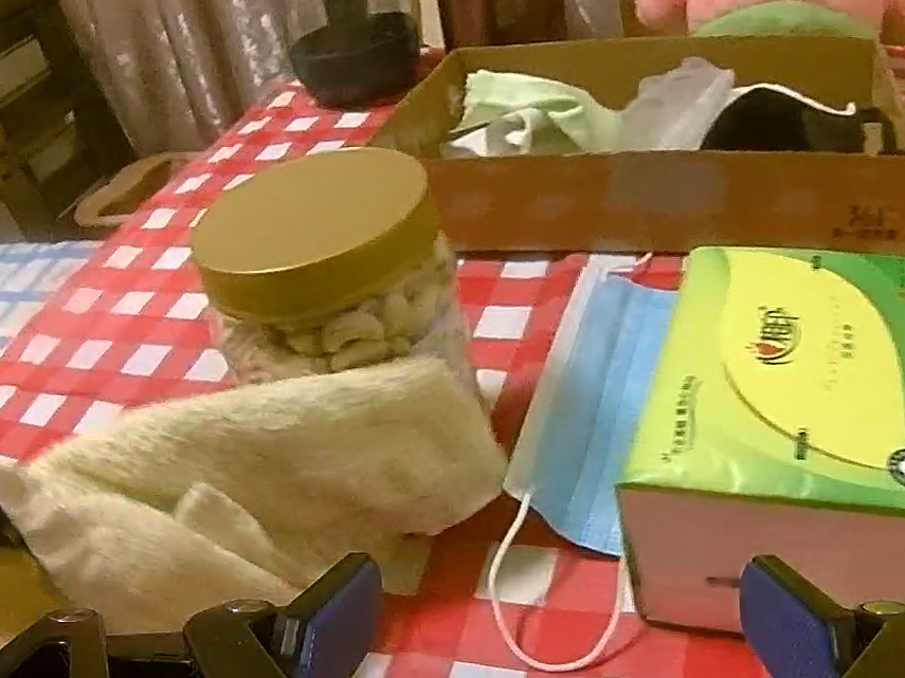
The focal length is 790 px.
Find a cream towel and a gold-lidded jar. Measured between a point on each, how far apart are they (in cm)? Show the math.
Cream towel: pixel (165, 514), depth ≈ 23.3 cm
Gold-lidded jar: pixel (324, 261), depth ≈ 24.2 cm
Difference in the image plane ≈ 9.8 cm
Depth difference = 24.2 - 23.3 = 0.9 cm
Total distance = √(difference in the image plane² + depth difference²) = √(9.8² + 0.9²) = 9.8 cm
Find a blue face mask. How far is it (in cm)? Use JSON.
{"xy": [600, 366], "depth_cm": 37.8}
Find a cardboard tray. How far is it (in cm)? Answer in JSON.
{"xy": [612, 203], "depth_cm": 42.8}
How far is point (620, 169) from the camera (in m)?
0.412
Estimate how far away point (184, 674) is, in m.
0.081
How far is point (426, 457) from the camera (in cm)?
27.0
